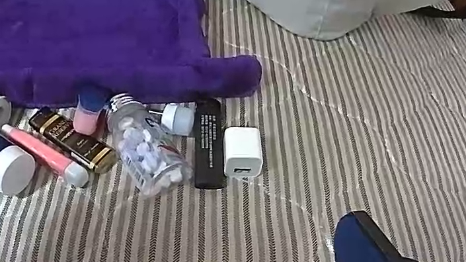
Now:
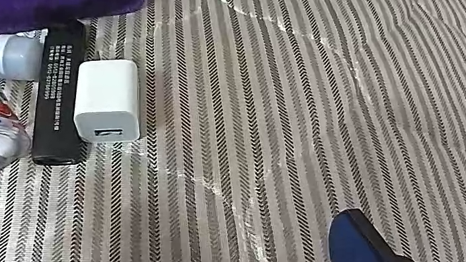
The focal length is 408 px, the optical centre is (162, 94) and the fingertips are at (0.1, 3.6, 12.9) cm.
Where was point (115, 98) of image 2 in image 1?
[252, 150]
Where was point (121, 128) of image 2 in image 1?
[250, 168]
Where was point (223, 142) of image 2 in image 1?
[307, 180]
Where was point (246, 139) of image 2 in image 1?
[320, 179]
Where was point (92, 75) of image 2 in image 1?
[235, 135]
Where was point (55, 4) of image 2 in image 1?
[202, 88]
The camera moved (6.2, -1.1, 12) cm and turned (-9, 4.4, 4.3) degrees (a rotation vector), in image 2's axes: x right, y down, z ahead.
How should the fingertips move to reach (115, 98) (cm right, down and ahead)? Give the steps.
Match in image 1: (252, 150)
Lens distortion: small
Without the rotation = (252, 150) rotated by (9, -4.4, -4.3) degrees = (220, 80)
Shift in x = 220 - 115 = 105 px
Pixels from centre = 220 - 162 = 58 px
Depth = (focal length * move right - pixels from centre * move ahead) / shift = (408 * 6.2 - 58 * 12) / 105 = (2529.6 - 696) / 105 = 1833.6 / 105 = 17.5 cm
Right of the camera = (x - centre x) * depth / focal length = (115 - 162) * 17.5 / 408 = -2.0 cm
Down from the camera = (y - centre y) * depth / focal length = (98 - 94) * 17.5 / 408 = 0.2 cm
From the fingertips = (right, down, depth) - fingertips = (-2.0, 0.2, 17.5) - (0.1, 3.6, 12.9) = (-2.1, -3.4, 4.6) cm
Would closing now pinch that exact spot? no
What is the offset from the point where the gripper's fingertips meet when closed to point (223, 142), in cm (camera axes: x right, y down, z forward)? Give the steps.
Match in image 1: (307, 180)
Lens distortion: too large to triangulate
Estimated depth ~ 18.4 cm
Right of the camera = (x - centre x) * depth / focal length = (223 - 162) * 18.4 / 408 = 2.8 cm
Down from the camera = (y - centre y) * depth / focal length = (142 - 94) * 18.4 / 408 = 2.2 cm
From the fingertips = (right, down, depth) - fingertips = (2.8, 2.2, 18.4) - (0.1, 3.6, 12.9) = (2.7, -1.4, 5.5) cm
Would closing now pinch that exact spot? no
